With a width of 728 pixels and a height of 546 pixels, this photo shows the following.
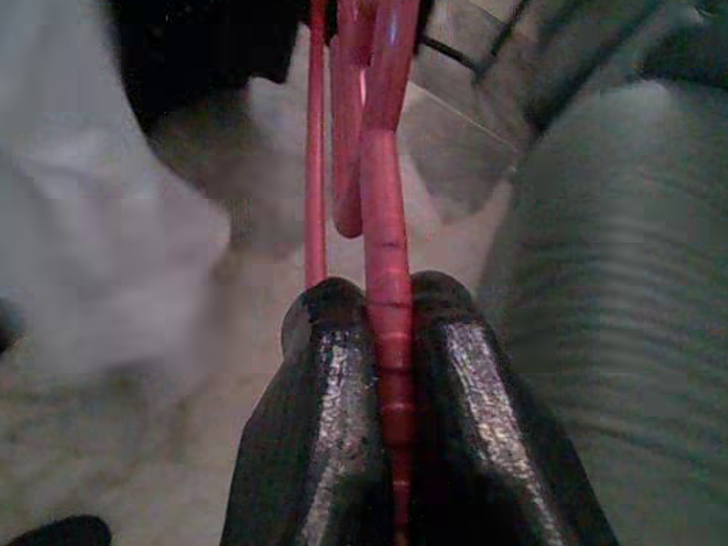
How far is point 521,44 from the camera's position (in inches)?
40.58

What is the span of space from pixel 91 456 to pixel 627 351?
55.7 centimetres

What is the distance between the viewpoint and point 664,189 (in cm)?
47.4

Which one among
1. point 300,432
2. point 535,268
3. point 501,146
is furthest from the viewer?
point 501,146

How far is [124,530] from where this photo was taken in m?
0.60

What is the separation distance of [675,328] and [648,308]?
0.075 feet

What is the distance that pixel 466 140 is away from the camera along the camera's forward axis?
909 mm

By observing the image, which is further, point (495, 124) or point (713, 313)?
point (495, 124)

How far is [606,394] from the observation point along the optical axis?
404 millimetres

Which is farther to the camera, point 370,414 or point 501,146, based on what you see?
point 501,146

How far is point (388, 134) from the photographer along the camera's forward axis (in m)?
0.09

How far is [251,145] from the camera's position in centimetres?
84.6

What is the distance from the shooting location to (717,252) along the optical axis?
448mm

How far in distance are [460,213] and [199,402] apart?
47.8 cm

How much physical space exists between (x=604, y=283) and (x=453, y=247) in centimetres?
39.8

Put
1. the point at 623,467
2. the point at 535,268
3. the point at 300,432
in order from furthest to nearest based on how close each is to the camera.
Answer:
1. the point at 535,268
2. the point at 623,467
3. the point at 300,432

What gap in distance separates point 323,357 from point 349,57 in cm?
9.1

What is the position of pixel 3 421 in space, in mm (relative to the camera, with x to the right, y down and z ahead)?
(-403, 166, 594)

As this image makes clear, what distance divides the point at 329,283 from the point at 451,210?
79.6 cm

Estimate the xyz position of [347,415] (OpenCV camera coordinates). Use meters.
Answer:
(-0.002, 0.016, 0.061)

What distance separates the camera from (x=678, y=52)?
544 mm

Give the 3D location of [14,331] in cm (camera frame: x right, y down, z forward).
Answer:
(-41.1, 6.9, 62.3)

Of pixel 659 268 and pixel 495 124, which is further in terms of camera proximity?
pixel 495 124
